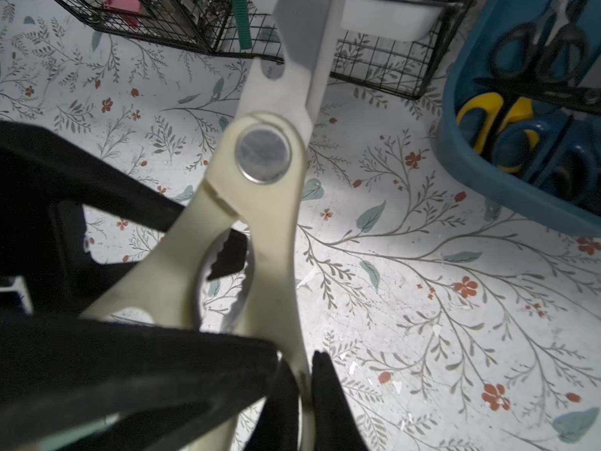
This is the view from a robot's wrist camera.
[request] Estimate the camera's range to the mat near 449,324.
[reply] Approximately 201 mm
[request] Estimate the camera's range to the surface at 326,360.
[reply] Approximately 92 mm
[request] Estimate the camera's range to the surface at 390,159.
[reply] Approximately 224 mm
[request] Estimate the camera's range to the surface at 313,381.
[reply] Approximately 83 mm
[request] Estimate the camera's range to the surface at 188,298.
[reply] Approximately 73 mm
[request] Estimate the camera's range to the surface at 209,48.
[reply] Approximately 267 mm
[request] Find the distance between the mat near 449,324 and the surface at 188,298.
[reply] Approximately 204 mm
